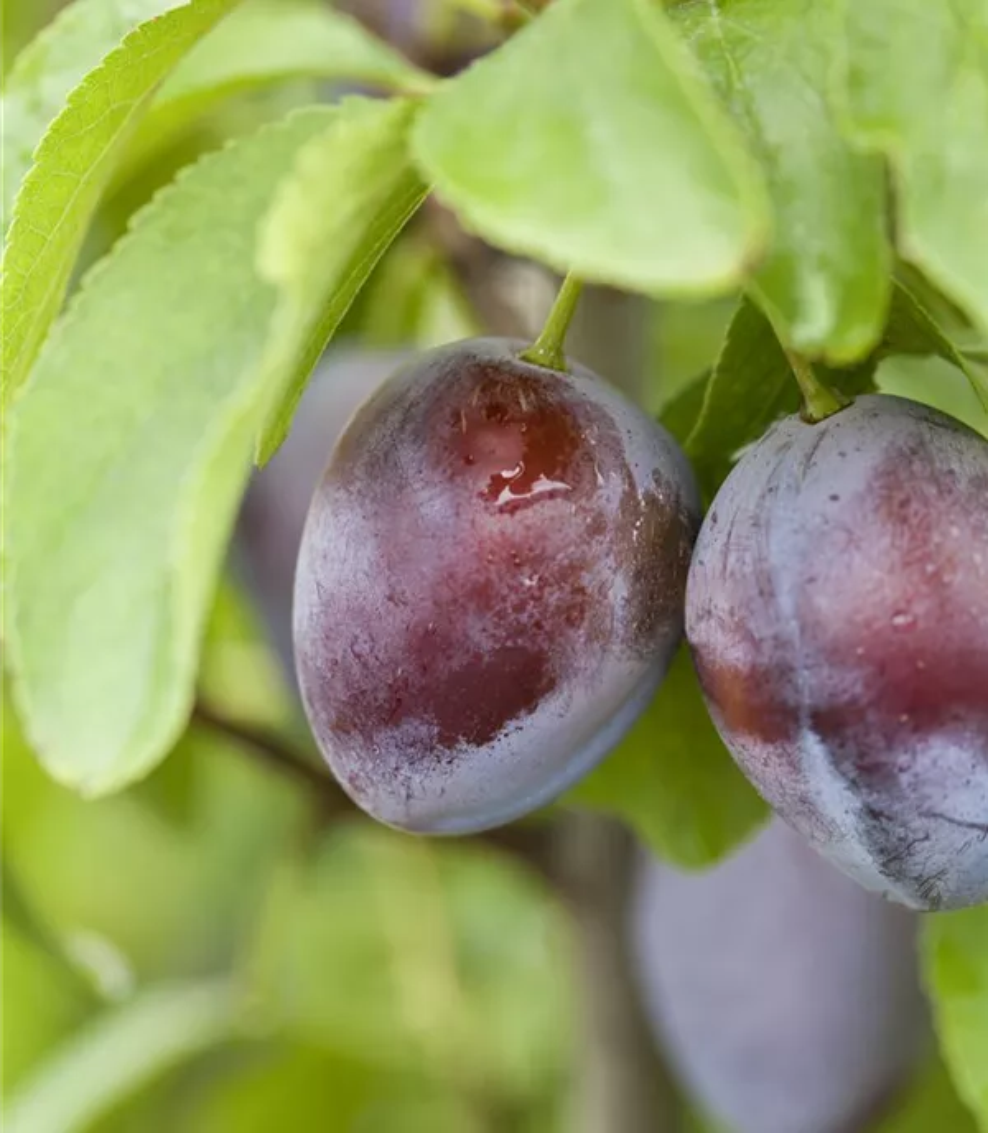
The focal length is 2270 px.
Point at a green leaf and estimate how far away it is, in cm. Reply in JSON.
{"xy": [173, 427], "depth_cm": 18.6}
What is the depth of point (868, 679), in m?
0.190
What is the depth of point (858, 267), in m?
0.182
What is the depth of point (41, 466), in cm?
19.0
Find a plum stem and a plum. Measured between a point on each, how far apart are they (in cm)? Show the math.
Plum stem: pixel (555, 328), depth ≈ 21.3 cm
Plum: pixel (486, 587), depth ≈ 20.0 cm
Offset across the image ≈ 2.5 cm
Depth offset = 21.3 - 20.0 = 1.3 cm
Straight-line distance = √(offset across the image² + depth offset²) = √(2.5² + 1.3²) = 2.8 cm
